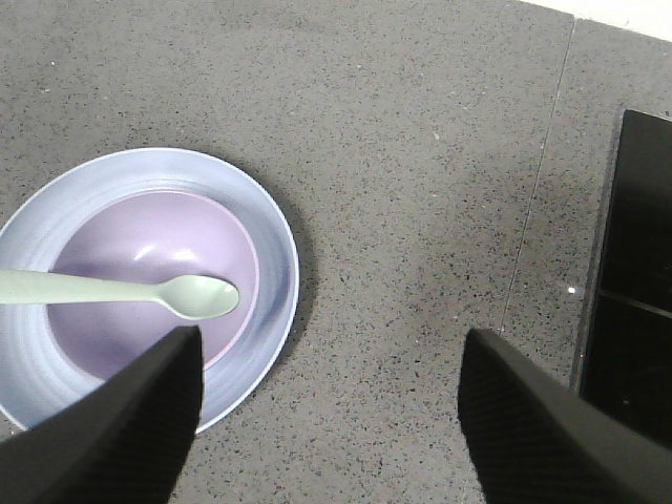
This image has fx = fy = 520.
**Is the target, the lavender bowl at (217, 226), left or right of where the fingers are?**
Looks like left.

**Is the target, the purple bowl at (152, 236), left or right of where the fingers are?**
Looks like left.

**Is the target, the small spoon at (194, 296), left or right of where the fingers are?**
Looks like left.

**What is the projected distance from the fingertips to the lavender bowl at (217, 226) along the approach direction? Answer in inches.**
About 9.7 inches.

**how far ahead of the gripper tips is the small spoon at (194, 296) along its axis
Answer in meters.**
The small spoon at (194, 296): 0.223 meters.

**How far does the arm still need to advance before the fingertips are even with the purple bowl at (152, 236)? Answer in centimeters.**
25.7 centimeters in the pointing direction.

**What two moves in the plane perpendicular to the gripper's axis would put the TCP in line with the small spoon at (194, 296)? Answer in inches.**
To line the gripper up with the small spoon at (194, 296) in its own frame, it should move 3.8 inches left and 3.9 inches down.

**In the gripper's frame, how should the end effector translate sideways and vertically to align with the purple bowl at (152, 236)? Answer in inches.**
To line the gripper up with the purple bowl at (152, 236) in its own frame, it should move 5.2 inches left and 2.6 inches down.

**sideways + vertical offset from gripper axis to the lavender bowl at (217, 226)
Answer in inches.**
The gripper should go 3.2 inches left and 2.2 inches down.

